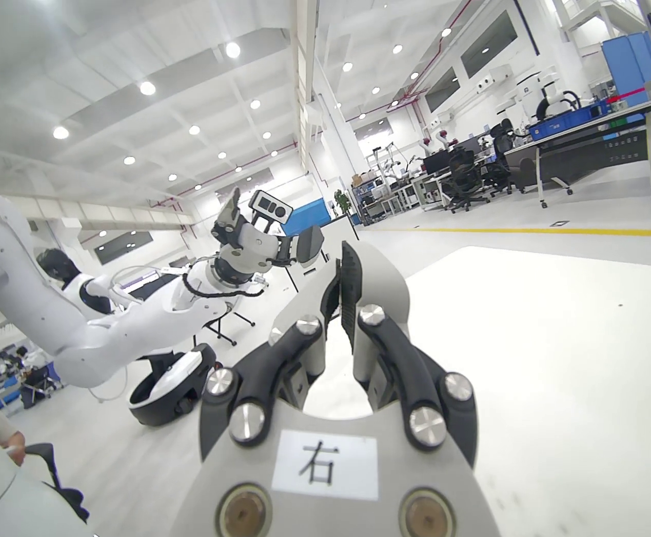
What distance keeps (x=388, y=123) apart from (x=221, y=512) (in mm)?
7091

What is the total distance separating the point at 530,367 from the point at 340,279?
27.9cm

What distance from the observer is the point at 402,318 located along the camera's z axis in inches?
3.80

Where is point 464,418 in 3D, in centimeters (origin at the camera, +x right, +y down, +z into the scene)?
(3.5, 3.8, 6.2)

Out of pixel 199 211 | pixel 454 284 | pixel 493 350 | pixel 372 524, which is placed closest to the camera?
pixel 372 524

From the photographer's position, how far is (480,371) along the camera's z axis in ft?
0.950

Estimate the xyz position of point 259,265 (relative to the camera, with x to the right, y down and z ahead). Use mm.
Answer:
(-91, -5, 345)

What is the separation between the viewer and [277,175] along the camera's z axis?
5.958 metres

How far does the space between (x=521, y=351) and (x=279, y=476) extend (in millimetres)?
341

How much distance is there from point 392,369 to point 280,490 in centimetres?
4.1

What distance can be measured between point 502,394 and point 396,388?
10.35 inches

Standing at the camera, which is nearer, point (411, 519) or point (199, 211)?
point (411, 519)

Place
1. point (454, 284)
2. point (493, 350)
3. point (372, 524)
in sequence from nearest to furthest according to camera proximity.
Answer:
point (372, 524) → point (493, 350) → point (454, 284)

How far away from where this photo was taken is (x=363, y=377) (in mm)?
93

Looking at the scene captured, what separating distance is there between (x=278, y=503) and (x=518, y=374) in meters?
0.313

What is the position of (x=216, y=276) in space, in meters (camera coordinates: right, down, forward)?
(-0.167, 0.012, 0.377)

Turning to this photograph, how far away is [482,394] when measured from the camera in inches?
10.32

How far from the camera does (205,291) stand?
39.8 centimetres

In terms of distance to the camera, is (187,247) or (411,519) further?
(187,247)

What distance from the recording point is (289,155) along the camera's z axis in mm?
5946

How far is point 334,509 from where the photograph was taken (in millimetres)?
45

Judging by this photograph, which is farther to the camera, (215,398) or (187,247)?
(187,247)

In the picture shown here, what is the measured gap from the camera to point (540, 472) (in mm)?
175
